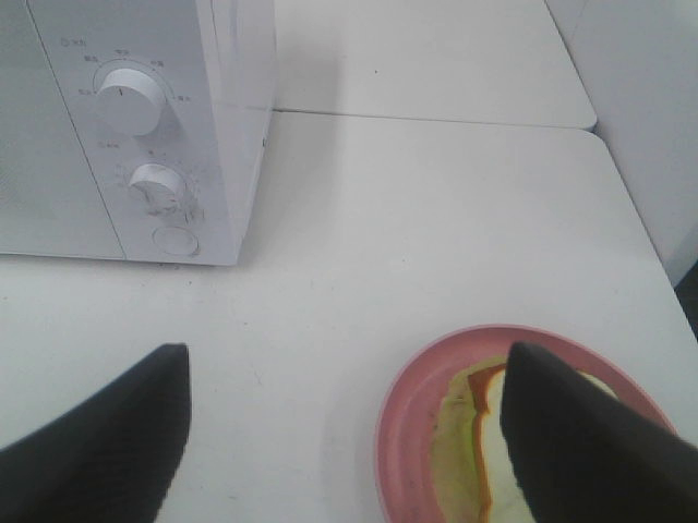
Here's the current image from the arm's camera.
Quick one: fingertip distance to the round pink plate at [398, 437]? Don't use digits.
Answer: Twenty-nine centimetres.
